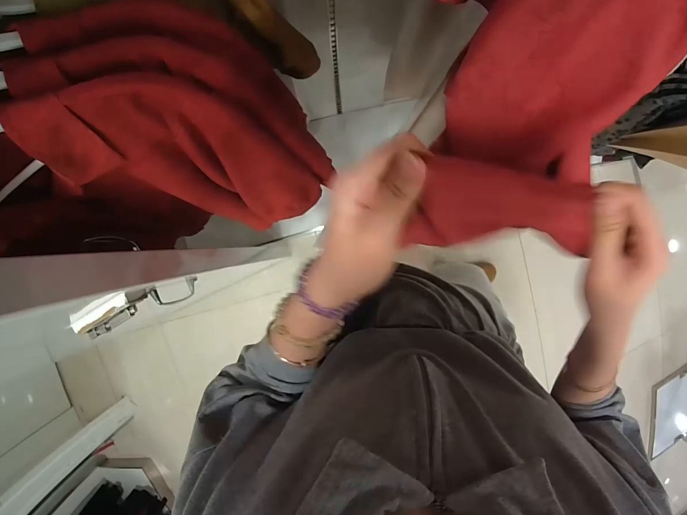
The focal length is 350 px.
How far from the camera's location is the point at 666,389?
1.565 m

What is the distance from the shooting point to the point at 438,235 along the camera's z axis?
0.635 feet

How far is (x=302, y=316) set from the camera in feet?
0.879

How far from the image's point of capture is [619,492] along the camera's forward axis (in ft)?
0.480

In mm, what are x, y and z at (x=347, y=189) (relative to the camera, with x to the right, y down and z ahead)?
(2, -36, 189)

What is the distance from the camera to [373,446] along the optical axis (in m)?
0.201

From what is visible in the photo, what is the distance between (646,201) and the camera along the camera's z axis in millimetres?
141

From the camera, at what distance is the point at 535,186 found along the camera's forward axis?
0.166 m

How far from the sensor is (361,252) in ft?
0.638

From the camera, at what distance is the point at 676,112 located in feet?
1.649
